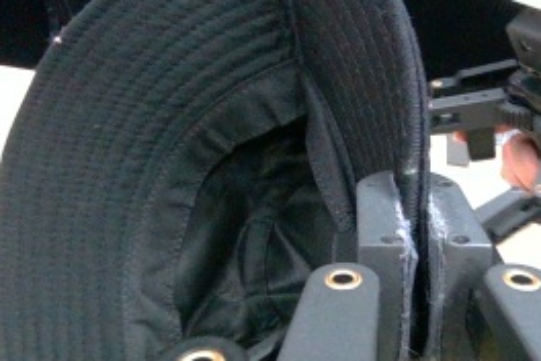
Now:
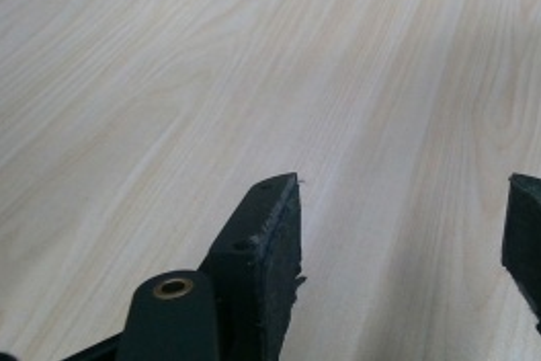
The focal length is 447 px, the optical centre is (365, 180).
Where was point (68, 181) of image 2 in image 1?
out of view
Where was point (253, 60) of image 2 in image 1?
out of view
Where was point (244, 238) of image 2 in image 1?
on the gripper
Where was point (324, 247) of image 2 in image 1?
out of view
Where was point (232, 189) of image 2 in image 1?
out of view
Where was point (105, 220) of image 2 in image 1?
out of view
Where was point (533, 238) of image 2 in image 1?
on the gripper
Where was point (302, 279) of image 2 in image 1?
out of view
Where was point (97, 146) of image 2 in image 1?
out of view
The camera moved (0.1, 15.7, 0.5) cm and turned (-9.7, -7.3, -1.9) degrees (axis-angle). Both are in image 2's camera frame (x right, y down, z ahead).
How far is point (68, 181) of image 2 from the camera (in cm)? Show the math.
Same point in image 1: out of view, so can't triangulate
Depth ≈ 20.2 cm
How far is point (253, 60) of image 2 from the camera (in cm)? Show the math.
Same point in image 1: out of view, so can't triangulate
Depth ≈ 25.4 cm
